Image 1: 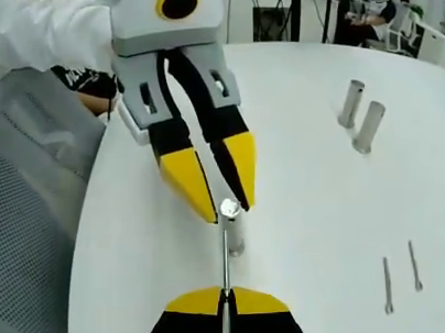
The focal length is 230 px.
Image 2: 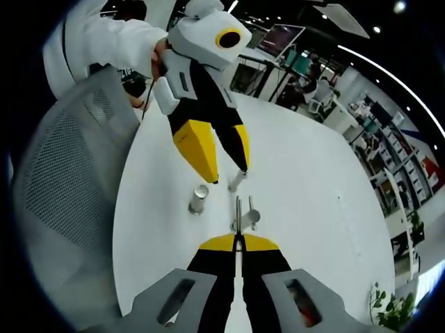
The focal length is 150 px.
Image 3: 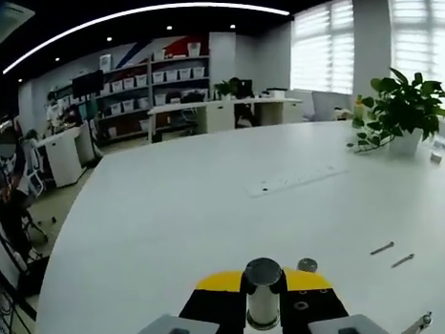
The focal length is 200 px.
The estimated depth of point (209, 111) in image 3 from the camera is 282.6 centimeters.
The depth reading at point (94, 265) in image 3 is 25.8 centimeters.
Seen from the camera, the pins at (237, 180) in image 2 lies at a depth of 24.6 centimeters.
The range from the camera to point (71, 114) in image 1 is 27.4 centimeters.
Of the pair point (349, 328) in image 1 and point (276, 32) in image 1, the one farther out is point (276, 32) in image 1.
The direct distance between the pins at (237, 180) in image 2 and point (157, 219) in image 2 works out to 14.8 centimeters.
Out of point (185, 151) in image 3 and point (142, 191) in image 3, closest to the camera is point (142, 191) in image 3.
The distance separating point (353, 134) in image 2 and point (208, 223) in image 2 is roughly 412.3 centimeters.
